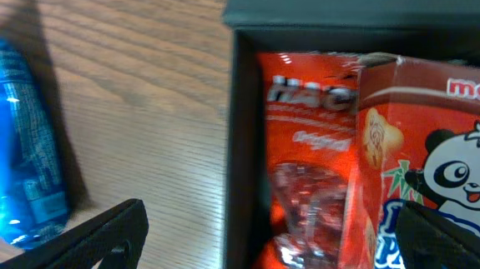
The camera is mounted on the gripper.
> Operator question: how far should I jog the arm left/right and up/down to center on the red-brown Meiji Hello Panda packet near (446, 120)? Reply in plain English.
About 0.068 meters to the right and 0.027 meters up.
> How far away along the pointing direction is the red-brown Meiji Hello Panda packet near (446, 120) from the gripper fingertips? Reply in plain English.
Approximately 0.021 meters.
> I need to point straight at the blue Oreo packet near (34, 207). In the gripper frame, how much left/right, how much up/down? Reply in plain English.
The alignment correction needed for the blue Oreo packet near (34, 207) in the gripper frame is 0.174 meters to the left and 0.075 meters down.
